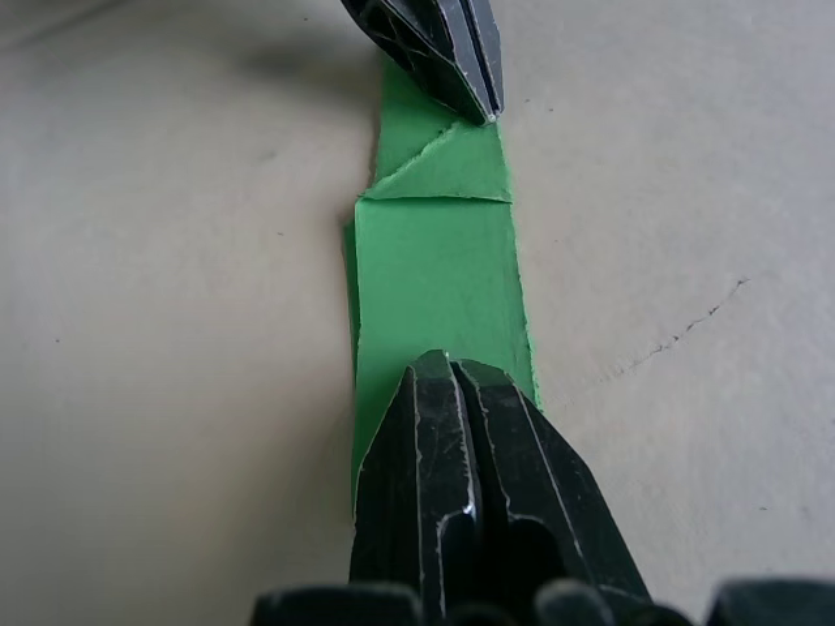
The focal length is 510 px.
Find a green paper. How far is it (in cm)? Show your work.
Position in the image: (433, 279)
Edges: (348, 279), (519, 274)
Apparent span = sqrt((519 - 348)^2 + (279 - 274)^2) = 171 px
True span: about 3.9 cm
Distance = focal length * true span / apparent span = 510 * 3.9 / 171 = 11.6 cm
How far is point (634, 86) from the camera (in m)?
0.137
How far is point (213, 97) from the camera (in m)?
0.146
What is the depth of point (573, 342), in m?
0.108
